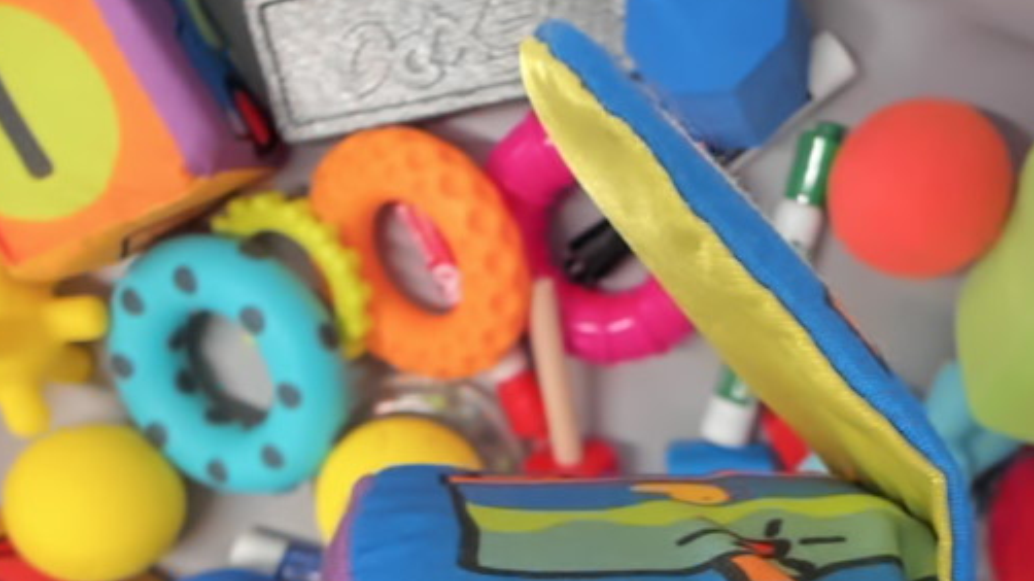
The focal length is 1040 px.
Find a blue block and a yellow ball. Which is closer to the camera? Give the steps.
Blue block: at (719, 29), depth ≈ 32.5 cm
Yellow ball: at (91, 497), depth ≈ 38.0 cm
Comparison: 32.5 < 38.0
Closer to the camera: blue block
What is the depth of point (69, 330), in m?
0.381
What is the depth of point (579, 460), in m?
0.407
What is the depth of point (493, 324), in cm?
36.0
